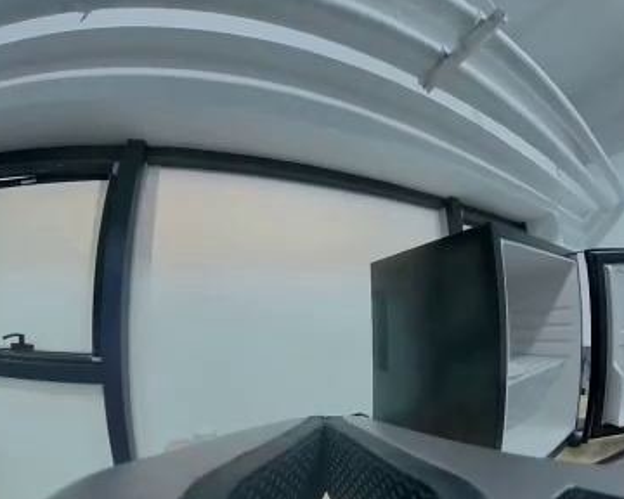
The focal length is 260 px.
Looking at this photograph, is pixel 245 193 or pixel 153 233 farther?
pixel 245 193

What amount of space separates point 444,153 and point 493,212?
0.777 m

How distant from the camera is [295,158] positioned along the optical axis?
1170 millimetres

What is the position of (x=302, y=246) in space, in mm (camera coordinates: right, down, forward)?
(-41, -12, 1141)

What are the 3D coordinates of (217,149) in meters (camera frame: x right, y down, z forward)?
(-0.402, -0.435, 1.085)

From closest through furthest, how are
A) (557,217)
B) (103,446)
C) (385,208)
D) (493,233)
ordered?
(493,233) < (103,446) < (385,208) < (557,217)

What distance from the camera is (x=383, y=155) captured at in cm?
114.1

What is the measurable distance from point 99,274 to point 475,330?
1114mm

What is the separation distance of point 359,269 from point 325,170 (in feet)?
1.633

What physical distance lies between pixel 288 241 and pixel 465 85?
100.0 centimetres

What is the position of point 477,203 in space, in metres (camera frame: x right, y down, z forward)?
(1.055, -0.322, 1.529)

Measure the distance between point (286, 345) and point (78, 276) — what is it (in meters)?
0.864

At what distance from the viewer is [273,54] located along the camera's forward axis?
34.16 inches

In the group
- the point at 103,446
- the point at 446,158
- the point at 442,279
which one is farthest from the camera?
the point at 446,158

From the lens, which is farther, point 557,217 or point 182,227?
point 557,217

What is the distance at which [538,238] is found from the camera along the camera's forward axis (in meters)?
0.402

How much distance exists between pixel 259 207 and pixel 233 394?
778 mm

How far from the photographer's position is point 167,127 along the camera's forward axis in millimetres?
920

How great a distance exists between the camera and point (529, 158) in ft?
4.358

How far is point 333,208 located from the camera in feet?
4.084

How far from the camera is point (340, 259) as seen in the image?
1184 mm

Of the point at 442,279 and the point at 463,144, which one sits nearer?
the point at 442,279

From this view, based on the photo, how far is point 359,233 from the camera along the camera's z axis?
1.256 meters
